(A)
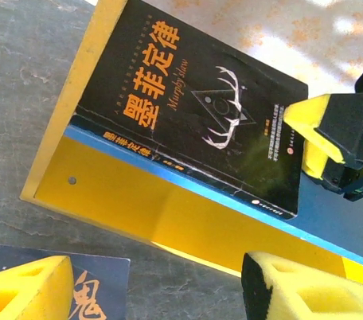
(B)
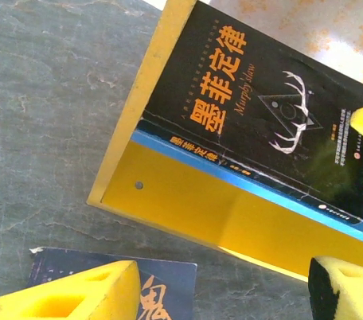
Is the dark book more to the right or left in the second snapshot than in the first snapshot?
right
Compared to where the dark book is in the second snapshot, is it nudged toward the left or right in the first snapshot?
left
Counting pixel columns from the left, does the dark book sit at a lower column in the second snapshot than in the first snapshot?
no
